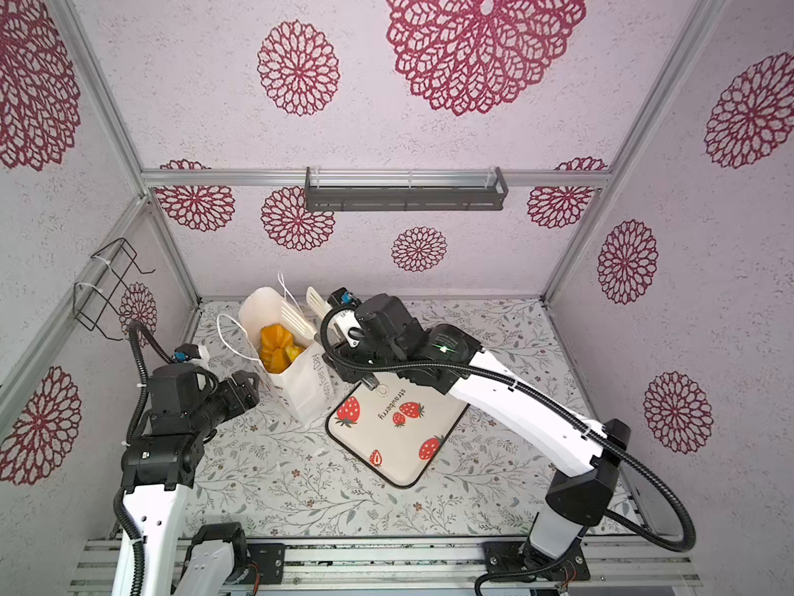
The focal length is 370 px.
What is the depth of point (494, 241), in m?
1.128
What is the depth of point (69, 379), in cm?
74.0
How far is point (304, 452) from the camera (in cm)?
91.2
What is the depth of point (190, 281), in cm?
121.0
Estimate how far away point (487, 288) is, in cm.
127.8
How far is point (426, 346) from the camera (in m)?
0.488
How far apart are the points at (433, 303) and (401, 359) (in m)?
0.761
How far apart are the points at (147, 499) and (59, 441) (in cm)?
42.2
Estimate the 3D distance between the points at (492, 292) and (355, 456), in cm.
74.9
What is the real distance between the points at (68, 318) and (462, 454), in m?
0.881
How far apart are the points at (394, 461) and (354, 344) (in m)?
0.411
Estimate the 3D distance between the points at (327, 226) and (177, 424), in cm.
73.6
